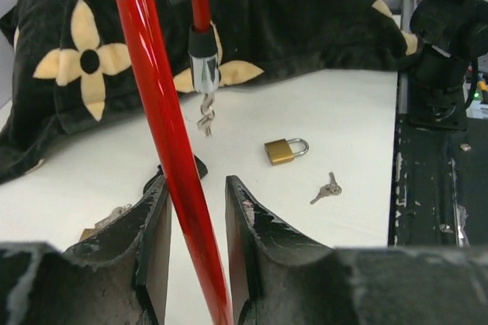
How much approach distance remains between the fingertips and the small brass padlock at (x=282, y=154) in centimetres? 19.6 centimeters.
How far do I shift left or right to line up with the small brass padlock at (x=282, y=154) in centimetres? Right 11.1 centimeters.
